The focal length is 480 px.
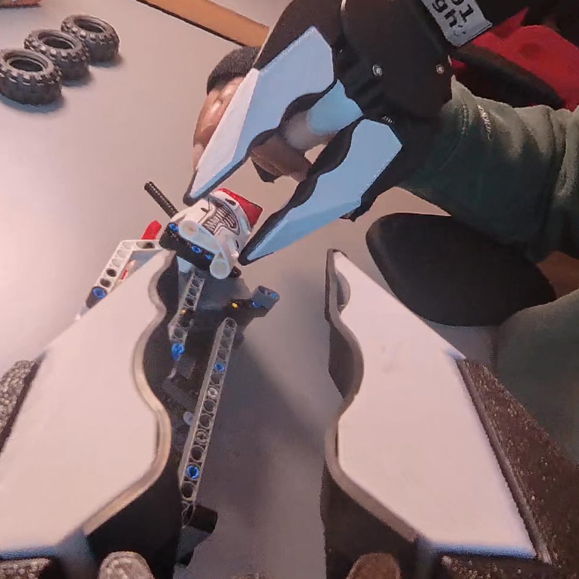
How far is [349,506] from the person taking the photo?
2.82 inches

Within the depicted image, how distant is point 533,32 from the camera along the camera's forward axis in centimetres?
96.1

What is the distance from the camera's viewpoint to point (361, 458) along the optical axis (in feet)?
0.244

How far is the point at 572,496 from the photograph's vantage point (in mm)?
71

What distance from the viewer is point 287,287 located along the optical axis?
0.369 metres

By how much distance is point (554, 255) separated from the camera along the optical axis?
20.67 inches

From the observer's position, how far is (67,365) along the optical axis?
0.089m

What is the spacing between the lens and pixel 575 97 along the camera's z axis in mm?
1008

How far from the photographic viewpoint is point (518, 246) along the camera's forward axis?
1.601ft
